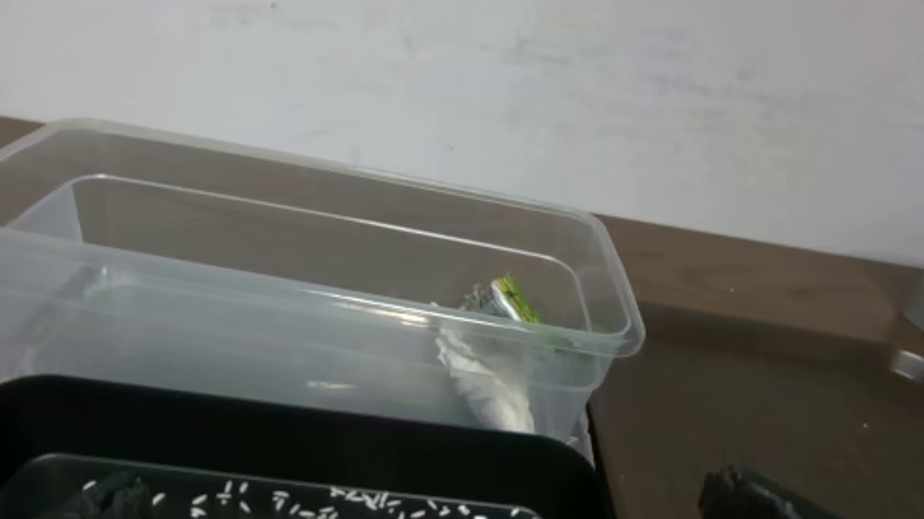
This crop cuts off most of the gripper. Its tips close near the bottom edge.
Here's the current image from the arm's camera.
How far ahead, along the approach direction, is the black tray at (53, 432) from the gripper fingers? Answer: 14.1cm.
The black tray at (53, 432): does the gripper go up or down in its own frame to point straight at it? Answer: Down.
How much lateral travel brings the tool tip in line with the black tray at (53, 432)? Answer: Left by 16.6cm.
